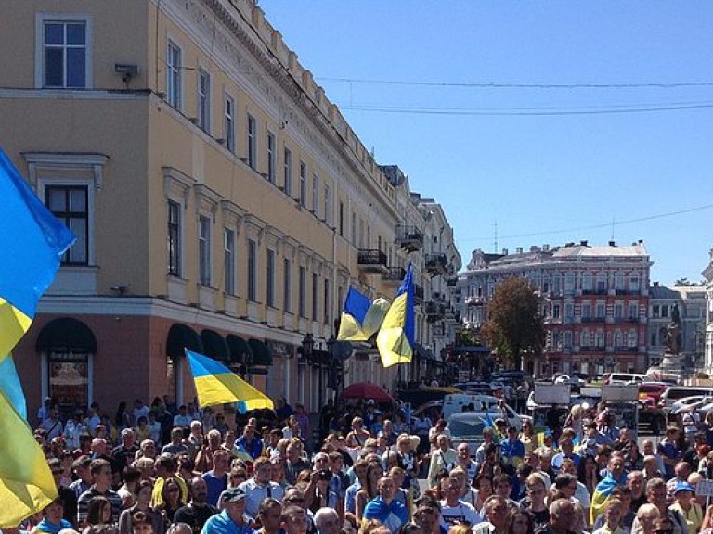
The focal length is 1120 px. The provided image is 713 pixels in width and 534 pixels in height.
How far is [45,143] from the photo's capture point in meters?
24.8

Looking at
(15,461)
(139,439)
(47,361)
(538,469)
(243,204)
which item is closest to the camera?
(15,461)

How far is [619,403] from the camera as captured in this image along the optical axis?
33344 mm

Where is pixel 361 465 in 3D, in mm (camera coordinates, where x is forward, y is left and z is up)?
(11125, -51, -1979)

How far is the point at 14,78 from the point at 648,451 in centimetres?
1661

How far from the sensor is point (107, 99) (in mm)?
24984

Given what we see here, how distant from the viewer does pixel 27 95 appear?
973 inches

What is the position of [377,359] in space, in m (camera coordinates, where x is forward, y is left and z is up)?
(58.50, -1.09, -4.83)

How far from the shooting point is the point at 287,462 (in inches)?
520

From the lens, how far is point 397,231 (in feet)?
238

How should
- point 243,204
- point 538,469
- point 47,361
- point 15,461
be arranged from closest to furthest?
point 15,461 < point 538,469 < point 47,361 < point 243,204

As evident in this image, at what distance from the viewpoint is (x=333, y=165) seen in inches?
1906

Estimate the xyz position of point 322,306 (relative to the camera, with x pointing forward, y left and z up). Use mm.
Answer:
(45719, 1384, -1611)

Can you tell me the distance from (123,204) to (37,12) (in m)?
4.63

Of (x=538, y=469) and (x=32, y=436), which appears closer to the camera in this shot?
(x=32, y=436)

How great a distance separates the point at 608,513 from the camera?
9406mm

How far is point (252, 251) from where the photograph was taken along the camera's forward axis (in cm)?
3419

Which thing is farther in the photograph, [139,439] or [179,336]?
[179,336]

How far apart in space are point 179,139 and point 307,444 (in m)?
8.22

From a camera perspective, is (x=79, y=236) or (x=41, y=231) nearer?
(x=41, y=231)

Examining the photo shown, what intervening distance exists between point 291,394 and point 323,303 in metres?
7.30

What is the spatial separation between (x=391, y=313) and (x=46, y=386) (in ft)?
30.6

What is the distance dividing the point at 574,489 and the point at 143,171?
17062 millimetres
